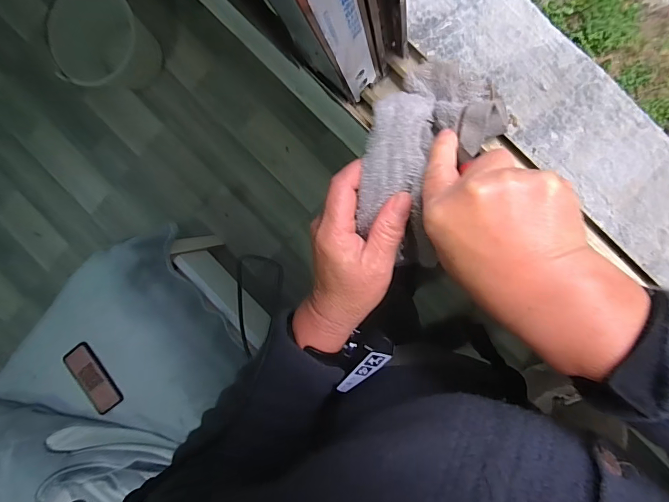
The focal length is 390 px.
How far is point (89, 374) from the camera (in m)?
0.88
